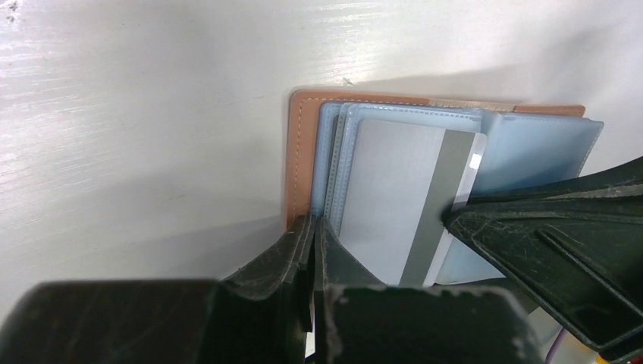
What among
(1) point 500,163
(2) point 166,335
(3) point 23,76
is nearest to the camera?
(2) point 166,335

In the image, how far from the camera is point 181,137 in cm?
11.2

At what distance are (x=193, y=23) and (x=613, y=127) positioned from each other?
342 millimetres

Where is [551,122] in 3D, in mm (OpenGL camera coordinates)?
(104, 29, -150)

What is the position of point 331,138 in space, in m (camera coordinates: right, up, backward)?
(0.002, 0.020, -0.136)

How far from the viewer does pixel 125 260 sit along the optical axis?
0.120 m

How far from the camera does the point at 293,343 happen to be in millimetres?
74

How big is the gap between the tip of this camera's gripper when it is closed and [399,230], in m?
0.040

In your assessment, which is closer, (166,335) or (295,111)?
(166,335)

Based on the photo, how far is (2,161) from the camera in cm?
9.1

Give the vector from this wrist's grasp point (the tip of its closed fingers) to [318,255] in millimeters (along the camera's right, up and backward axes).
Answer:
(2, -4, 53)

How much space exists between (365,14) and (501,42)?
89mm

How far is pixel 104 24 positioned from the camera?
0.090 meters

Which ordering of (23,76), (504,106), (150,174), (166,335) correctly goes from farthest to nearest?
(504,106) → (150,174) → (23,76) → (166,335)

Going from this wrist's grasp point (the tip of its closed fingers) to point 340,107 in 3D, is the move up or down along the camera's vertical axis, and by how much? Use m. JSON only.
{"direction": "up", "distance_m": 0.048}

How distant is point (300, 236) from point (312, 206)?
0.119 feet

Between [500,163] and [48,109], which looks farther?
[500,163]

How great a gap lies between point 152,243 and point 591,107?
0.306m

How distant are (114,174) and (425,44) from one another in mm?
135

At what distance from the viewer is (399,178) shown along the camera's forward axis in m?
0.144

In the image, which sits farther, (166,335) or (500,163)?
(500,163)

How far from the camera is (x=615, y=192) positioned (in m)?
0.131

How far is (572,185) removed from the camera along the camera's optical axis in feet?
0.465

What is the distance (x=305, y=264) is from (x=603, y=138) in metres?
0.314

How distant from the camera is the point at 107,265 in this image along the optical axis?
0.117 meters

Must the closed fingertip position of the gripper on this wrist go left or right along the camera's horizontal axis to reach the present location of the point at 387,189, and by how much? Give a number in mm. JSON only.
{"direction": "right", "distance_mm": 32}

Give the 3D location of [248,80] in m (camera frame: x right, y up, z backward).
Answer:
(-0.027, 0.037, -0.116)
